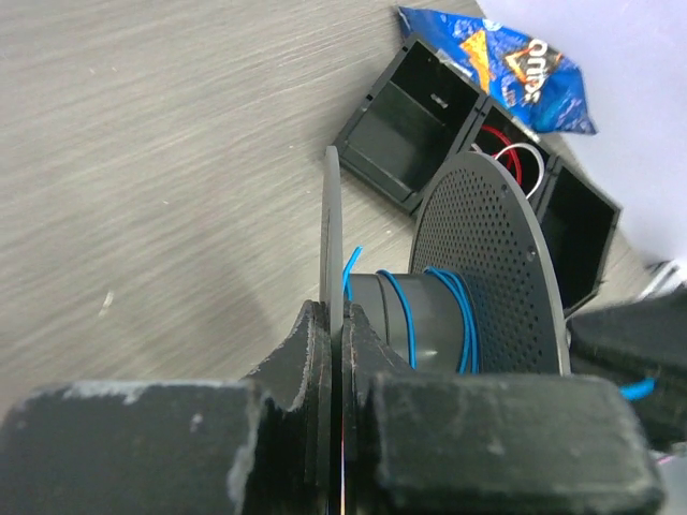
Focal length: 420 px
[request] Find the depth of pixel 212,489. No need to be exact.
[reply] 3 cm
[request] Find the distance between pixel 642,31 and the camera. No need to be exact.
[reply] 57 cm
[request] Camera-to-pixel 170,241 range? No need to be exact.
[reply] 42 cm
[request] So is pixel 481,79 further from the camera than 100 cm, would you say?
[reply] no
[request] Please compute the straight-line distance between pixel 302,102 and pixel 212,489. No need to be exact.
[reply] 53 cm
